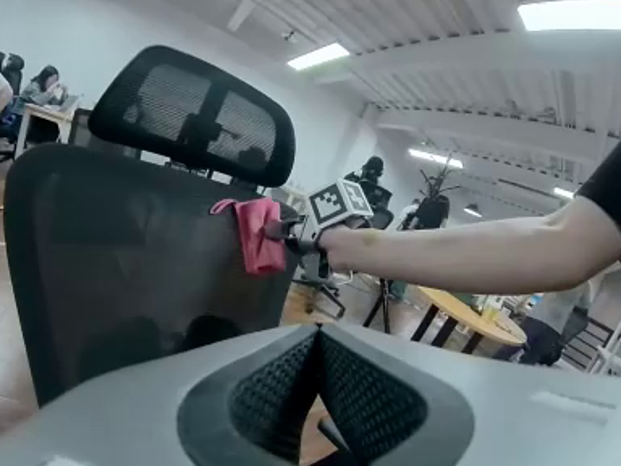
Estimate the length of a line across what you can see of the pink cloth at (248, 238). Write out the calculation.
Real size ~ 12.8 cm
Edge pixels: (244, 202), (252, 274)
Apparent size = sqrt((252 - 244)**2 + (274 - 202)**2) = 72 px
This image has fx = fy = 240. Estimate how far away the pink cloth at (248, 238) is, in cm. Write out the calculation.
Depth = focal length * real size / apparent size = 240 * 12.8 / 72 = 42.7 cm
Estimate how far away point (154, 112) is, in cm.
29.9
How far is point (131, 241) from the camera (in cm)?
29.4
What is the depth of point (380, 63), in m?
2.786
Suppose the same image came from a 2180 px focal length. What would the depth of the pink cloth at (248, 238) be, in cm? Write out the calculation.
Depth = focal length * real size / apparent size = 2180 * 12.8 / 72 = 387.6 cm
